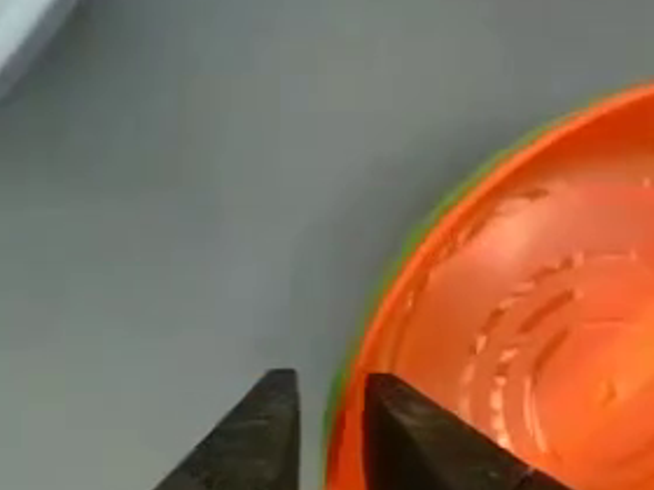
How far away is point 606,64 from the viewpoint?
0.491 ft

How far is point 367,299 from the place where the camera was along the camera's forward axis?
146mm

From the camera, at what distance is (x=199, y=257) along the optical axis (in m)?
0.141

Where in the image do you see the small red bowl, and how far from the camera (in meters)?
[652,355], 0.143 meters

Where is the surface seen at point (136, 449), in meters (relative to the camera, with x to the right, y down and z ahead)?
(-0.037, 0.040, 0.142)

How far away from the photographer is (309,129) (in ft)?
0.467

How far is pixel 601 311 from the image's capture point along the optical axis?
0.456ft

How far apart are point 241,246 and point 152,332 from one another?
0.024 m

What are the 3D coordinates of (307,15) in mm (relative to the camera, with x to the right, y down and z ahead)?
(-4, -42, 141)

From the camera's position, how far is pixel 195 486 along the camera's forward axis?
6.8 cm

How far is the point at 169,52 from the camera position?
0.138 m

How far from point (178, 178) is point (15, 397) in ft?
0.173

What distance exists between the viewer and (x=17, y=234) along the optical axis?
5.37 inches

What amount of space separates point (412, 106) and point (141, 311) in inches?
2.53
